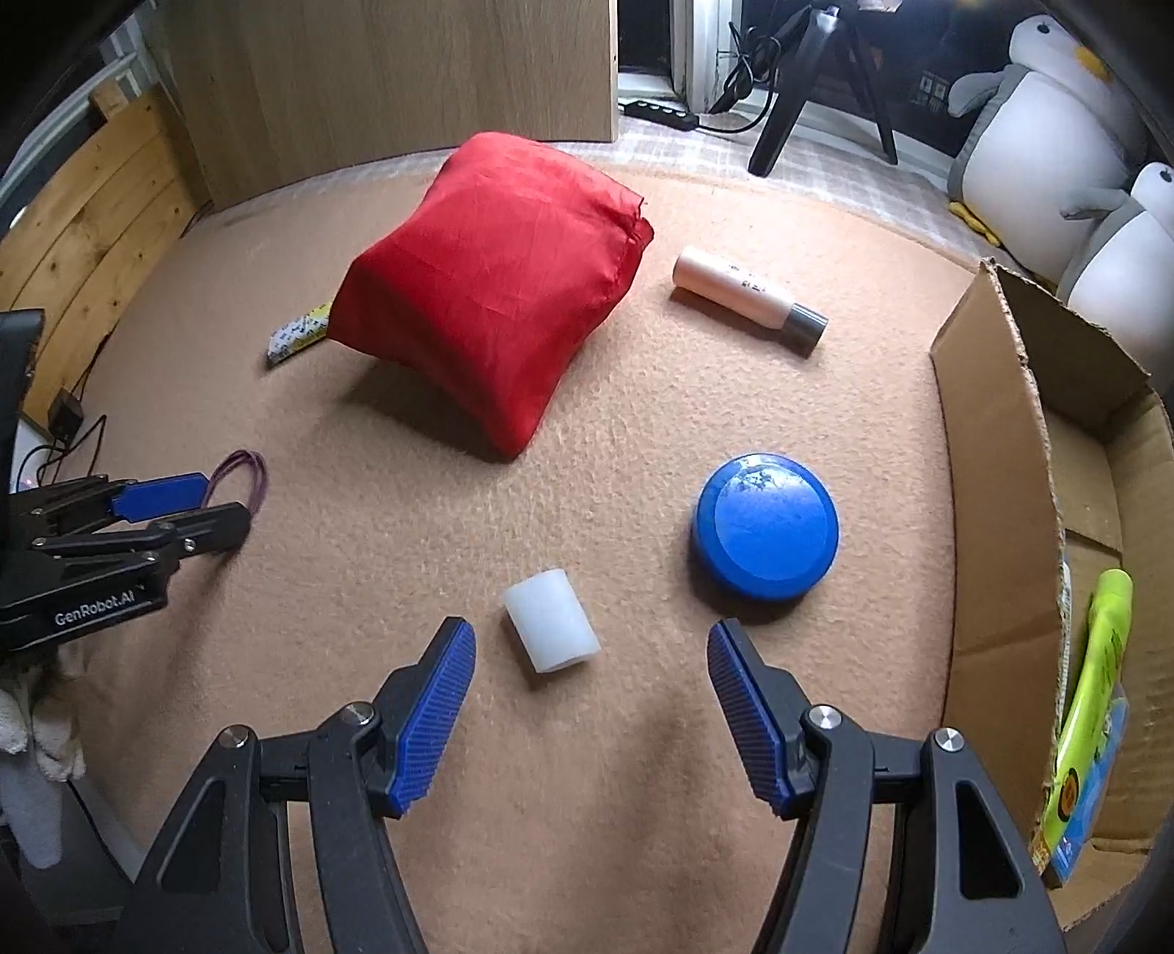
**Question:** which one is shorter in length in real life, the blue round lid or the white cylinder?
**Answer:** the white cylinder

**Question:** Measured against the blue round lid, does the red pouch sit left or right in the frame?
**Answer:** left

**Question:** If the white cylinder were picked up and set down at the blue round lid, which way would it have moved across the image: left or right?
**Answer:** right

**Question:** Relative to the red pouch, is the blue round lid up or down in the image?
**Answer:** down

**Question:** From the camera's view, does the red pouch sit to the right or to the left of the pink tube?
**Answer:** left

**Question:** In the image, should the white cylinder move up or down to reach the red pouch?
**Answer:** up

